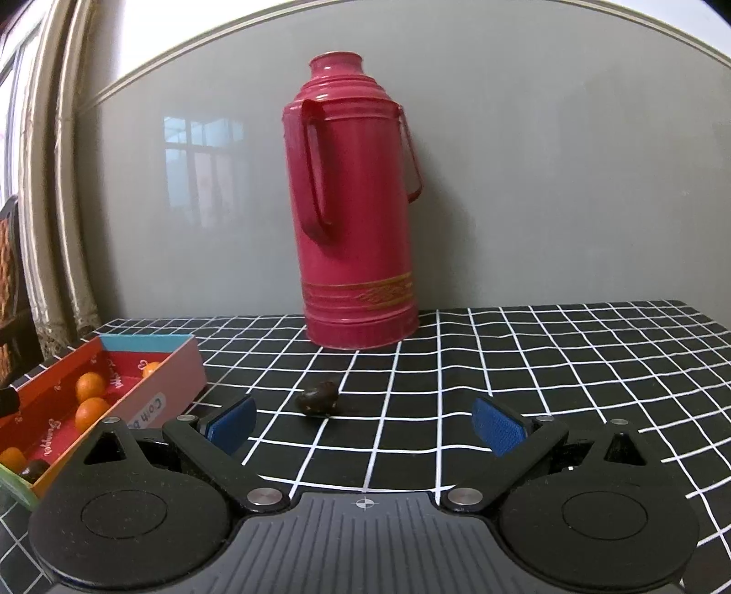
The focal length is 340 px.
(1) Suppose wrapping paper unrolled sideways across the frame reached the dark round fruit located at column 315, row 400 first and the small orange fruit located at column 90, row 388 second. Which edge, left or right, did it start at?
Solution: right
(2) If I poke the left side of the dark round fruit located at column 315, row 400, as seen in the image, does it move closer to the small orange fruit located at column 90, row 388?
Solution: no
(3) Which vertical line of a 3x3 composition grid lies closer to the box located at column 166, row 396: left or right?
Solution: left
